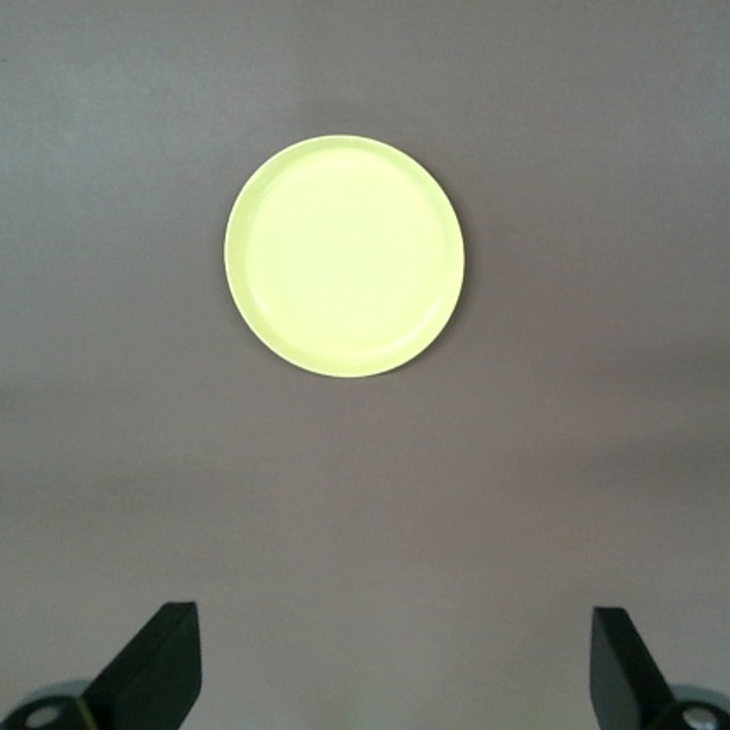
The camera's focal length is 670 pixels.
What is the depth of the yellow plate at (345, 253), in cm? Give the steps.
Physical size ≈ 18.5 cm
Opposite edges: (345, 136), (345, 376)
Size in pixels = 376 - 136 = 240 px
Distance = focal length * physical size / size in pixels = 670 * 18.5 / 240 = 51.6 cm
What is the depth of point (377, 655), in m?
0.63
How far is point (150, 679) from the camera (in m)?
0.12
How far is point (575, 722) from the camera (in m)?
0.65
